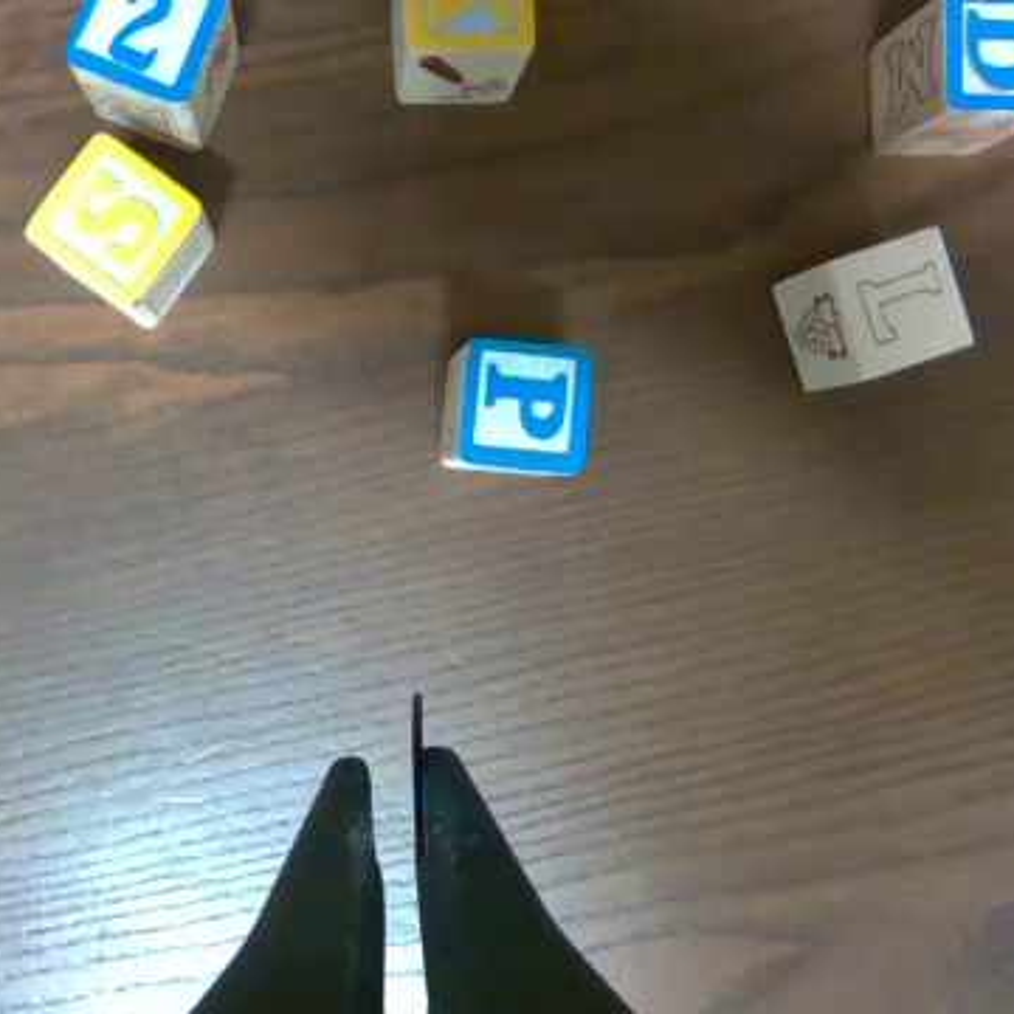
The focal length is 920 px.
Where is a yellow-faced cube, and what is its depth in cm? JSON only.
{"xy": [116, 223], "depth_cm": 20.4}
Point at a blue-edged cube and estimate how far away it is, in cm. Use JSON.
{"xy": [153, 46], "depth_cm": 20.4}
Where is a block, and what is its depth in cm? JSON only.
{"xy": [975, 60], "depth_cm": 21.8}
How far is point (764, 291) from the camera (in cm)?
24.6
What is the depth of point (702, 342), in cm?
24.5
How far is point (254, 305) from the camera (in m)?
0.236
